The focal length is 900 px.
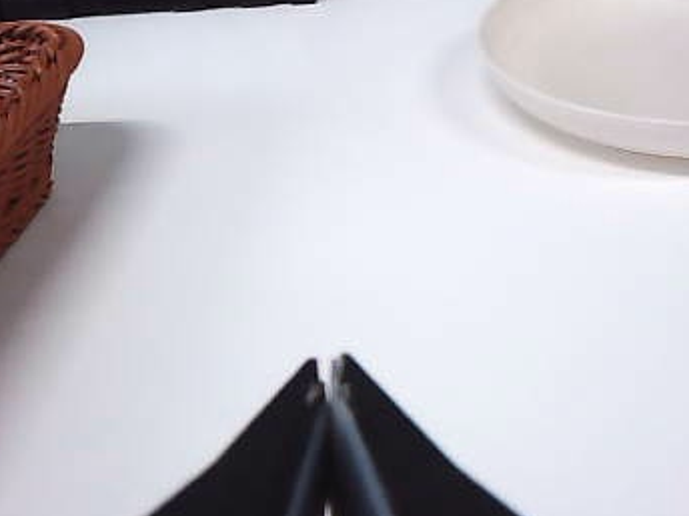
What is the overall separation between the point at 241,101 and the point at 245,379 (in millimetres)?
207

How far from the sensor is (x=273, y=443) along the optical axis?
0.10 metres

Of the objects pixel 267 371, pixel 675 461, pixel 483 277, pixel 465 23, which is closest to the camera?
pixel 675 461

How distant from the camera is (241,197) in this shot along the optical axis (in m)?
0.38

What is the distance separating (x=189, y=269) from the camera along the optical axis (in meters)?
0.35

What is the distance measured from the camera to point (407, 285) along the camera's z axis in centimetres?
32.0

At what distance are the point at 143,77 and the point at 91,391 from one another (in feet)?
0.83

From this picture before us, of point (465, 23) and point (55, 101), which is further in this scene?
point (465, 23)

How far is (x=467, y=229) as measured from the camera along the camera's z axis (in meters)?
0.34

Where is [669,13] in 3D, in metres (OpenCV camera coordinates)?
(0.166, -0.125, 0.458)

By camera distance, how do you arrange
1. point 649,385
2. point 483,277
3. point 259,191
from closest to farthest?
point 649,385 < point 483,277 < point 259,191

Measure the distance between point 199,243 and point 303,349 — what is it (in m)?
0.08

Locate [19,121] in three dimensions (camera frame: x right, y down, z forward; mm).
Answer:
(-120, -51, 329)

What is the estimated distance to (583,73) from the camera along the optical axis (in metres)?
0.42

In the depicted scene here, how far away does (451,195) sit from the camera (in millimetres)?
363

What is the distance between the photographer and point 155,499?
0.26 meters

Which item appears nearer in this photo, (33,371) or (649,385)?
(649,385)

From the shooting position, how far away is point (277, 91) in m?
0.47

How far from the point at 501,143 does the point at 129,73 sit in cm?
23.2

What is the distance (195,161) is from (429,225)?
12.5cm

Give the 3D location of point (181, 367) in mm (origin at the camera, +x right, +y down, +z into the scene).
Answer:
(-54, 36, 301)

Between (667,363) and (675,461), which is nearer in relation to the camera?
(675,461)
